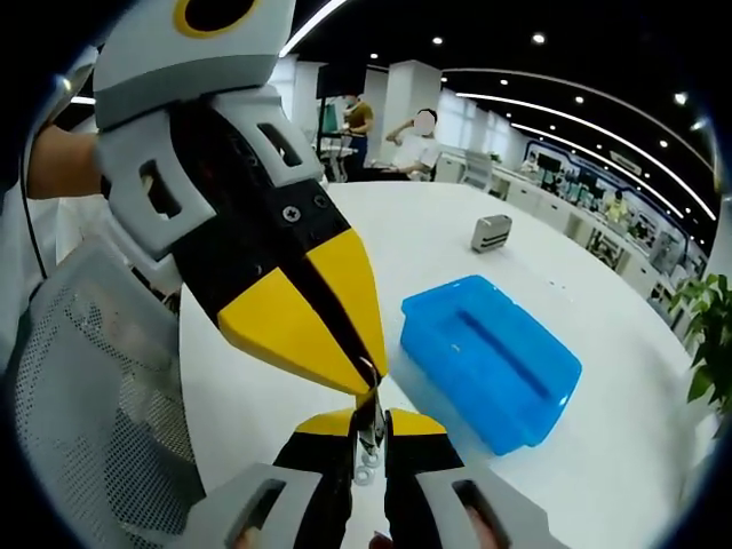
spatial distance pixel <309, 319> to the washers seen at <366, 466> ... 0.146 metres
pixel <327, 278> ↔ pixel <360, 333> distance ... 0.019 metres
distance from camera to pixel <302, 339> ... 0.060 metres
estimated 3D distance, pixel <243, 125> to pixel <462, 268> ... 0.380 metres
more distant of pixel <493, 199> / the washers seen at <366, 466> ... pixel <493, 199>
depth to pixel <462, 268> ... 0.383 metres
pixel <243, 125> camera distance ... 0.061 metres
